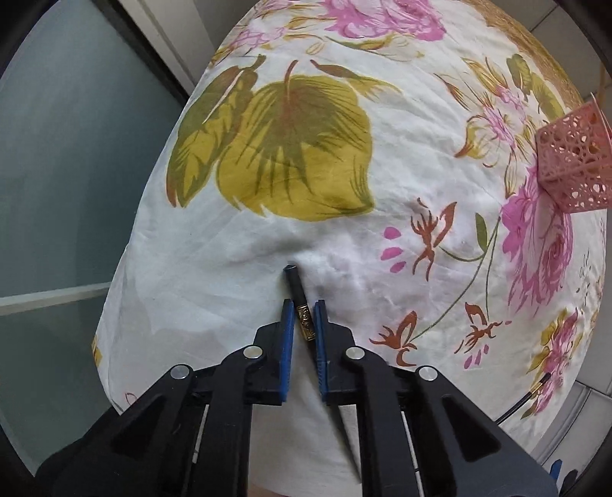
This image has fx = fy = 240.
Distance from camera: which is greater, point x=285, y=380 or the black chopstick near x=300, y=301?

the black chopstick near x=300, y=301

Is point x=238, y=259 less than 9.1 centimeters away from where the picture was taken? (yes/no)

no

Camera distance of point x=359, y=283? A rough figure will do.

12 centimeters

Has point x=410, y=105 got more than 20 centimeters of space between it and the camera? (yes/no)

no

